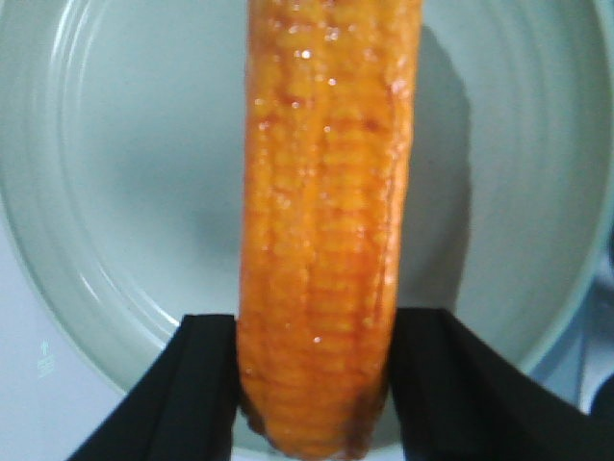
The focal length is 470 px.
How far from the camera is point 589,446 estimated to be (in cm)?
6.7

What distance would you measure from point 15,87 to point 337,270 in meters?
0.150

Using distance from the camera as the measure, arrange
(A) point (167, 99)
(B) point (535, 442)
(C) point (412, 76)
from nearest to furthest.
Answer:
(B) point (535, 442) → (C) point (412, 76) → (A) point (167, 99)

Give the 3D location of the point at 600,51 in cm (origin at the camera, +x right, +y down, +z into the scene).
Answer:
(6.5, -4.0, 10.5)

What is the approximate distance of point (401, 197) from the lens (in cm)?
9.3

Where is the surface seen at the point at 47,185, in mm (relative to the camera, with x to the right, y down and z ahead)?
(-99, -17, 182)

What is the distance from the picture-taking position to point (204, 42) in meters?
0.159

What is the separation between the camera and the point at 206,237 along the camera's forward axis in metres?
0.173

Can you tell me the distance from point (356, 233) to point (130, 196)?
118 millimetres

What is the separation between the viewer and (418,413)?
0.087 metres

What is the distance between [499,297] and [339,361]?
60 millimetres

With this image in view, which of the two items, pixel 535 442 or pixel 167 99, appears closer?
pixel 535 442

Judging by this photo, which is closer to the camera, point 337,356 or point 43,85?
point 337,356

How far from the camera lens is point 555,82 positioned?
11.7 centimetres

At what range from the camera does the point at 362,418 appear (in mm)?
99

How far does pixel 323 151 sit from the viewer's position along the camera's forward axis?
0.088 m

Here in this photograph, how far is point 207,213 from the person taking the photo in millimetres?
171

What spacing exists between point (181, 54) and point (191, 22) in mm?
11

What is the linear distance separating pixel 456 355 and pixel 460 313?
0.051 meters

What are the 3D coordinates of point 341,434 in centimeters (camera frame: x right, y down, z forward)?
(0.7, 4.2, 10.0)

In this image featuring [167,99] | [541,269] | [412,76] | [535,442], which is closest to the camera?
[535,442]

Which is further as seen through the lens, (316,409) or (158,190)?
(158,190)

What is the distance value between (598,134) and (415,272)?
0.063m
